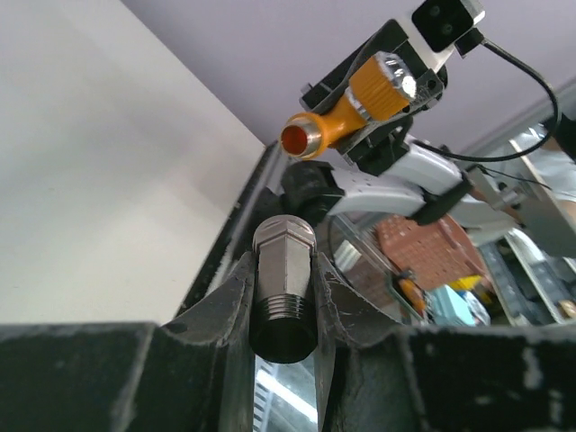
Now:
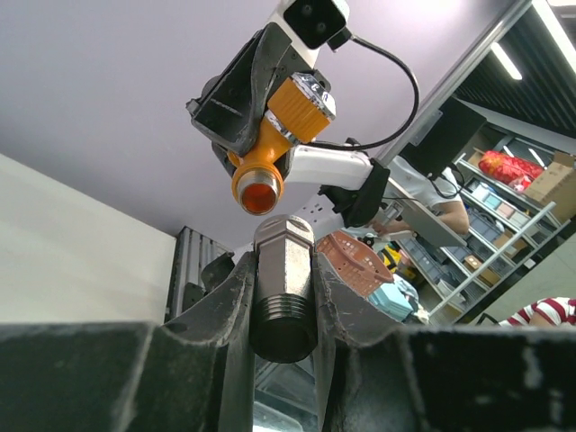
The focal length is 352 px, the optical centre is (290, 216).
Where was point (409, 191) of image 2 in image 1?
[543, 174]
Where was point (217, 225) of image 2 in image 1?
hidden
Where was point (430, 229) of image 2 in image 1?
[552, 231]
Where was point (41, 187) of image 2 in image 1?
[154, 49]
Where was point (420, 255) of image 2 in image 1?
[505, 282]
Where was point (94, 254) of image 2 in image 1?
[184, 123]
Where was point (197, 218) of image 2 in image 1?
hidden
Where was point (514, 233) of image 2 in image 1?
out of view
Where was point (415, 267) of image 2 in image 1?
[494, 294]
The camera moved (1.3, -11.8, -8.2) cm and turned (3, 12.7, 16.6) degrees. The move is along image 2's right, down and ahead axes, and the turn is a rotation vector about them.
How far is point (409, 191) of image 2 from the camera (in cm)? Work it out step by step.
Match in image 1: (543, 174)
Lens distortion: small
Corrected for the turn = (543, 174) rotated by (-3, -12.7, -16.6) degrees = (422, 145)
Disparity in y = 145 - 191 = -46 px
Pixels from centre = 145 - 216 = -71 px
Depth = (focal length * move down - pixels from centre * move ahead) / disparity = (352 * (-11.8) - (-71) * (-8.2)) / (-46) = (-4153.6 - 582.2) / (-46) = -4735.8 / (-46) = 103.0 cm
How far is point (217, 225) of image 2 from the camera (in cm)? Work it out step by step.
Match in image 1: hidden, so can't triangulate
Estimated depth ~ 90.2 cm
